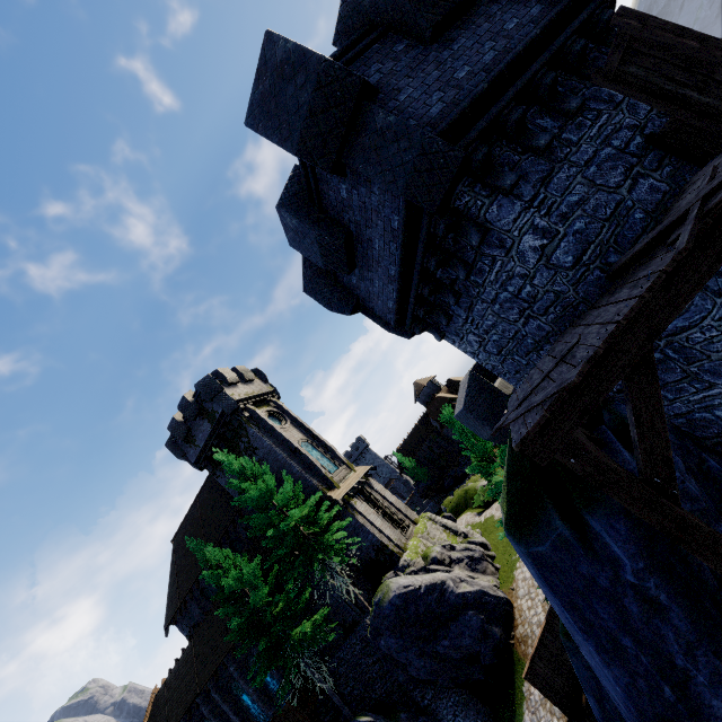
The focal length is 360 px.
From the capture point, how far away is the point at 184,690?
94.4ft

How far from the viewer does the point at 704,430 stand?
610 centimetres

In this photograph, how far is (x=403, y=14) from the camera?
5.90m

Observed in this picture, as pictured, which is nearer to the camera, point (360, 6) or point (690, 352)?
point (690, 352)

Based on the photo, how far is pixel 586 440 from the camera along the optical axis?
421 centimetres

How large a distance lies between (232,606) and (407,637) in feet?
32.4

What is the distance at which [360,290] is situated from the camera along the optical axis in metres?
9.77

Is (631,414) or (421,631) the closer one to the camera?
(631,414)

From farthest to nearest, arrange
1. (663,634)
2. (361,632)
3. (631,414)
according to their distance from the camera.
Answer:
(361,632), (663,634), (631,414)

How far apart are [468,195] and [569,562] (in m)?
5.93

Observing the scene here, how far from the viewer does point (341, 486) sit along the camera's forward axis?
2747 centimetres

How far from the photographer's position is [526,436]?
400cm

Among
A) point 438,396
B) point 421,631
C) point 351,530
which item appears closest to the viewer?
point 421,631

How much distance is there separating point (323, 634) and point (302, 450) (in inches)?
459

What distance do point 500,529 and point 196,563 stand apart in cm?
2557

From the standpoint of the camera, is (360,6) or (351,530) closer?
(360,6)

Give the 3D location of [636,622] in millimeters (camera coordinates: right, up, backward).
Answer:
(3820, -3617, -5000)

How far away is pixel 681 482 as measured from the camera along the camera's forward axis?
5254 millimetres

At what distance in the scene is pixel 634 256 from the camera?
14.5 ft

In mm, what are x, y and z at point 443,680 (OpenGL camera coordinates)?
(4314, -16639, -18781)

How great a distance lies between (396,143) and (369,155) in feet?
1.53

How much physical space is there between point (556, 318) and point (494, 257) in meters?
1.55

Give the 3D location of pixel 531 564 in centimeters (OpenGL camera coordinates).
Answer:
(301, -358, -636)
